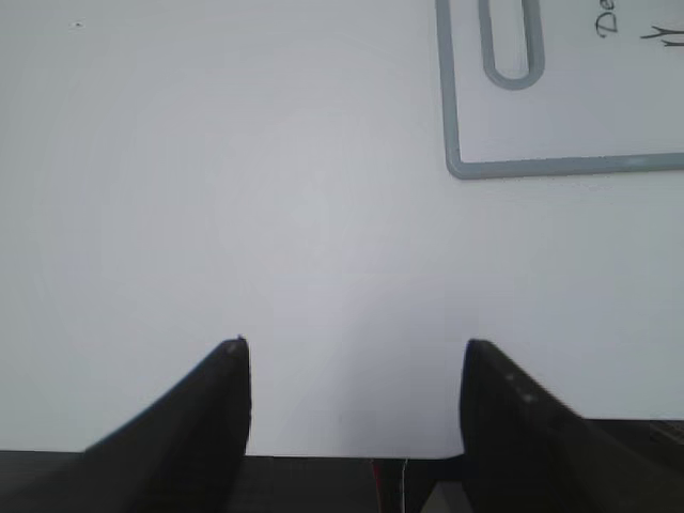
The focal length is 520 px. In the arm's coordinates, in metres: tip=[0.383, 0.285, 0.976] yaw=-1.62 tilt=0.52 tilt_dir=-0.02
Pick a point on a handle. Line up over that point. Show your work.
Handle: at (532, 29)
Where the gripper would land: (353, 346)
Gap right in the image ≈ 0.117 m
Gap up in the image ≈ 0.210 m
Image right, in the arm's axes = (cos(yaw), sin(yaw)) = (cos(-1.62), sin(-1.62)) = (-0.049, -0.999)
Image up, in the arm's axes = (-sin(yaw), cos(yaw)) = (0.999, -0.049)
Move = gap right × image right + gap up × image up = 0.117 × (-0.049, -0.999) + 0.210 × (0.999, -0.049) = (0.204, -0.127) m
Target = tip + move = (0.383, 0.285) + (0.204, -0.127) = (0.587, 0.158) m
Length of the move = √(0.204² + (-0.127)²) = 0.240 m
Lined up already (within 0.02 m)? 0.240 ≥ 0.02, so no
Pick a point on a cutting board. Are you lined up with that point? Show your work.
Cutting board: at (559, 88)
Where the gripper would land: (353, 346)
Gap right in the image ≈ 0.132 m
Gap up in the image ≈ 0.168 m
Image right, in the arm's axes = (cos(yaw), sin(yaw)) = (cos(-1.62), sin(-1.62)) = (-0.049, -0.999)
Image up, in the arm's axes = (-sin(yaw), cos(yaw)) = (0.999, -0.049)
Move = gap right × image right + gap up × image up = 0.132 × (-0.049, -0.999) + 0.168 × (0.999, -0.049) = (0.161, -0.140) m
Target = tip + move = (0.383, 0.285) + (0.161, -0.140) = (0.544, 0.145) m
Length of the move = √(0.161² + (-0.140)²) = 0.213 m
Lined up (within 0.02 m)? 0.213 ≥ 0.02, so no
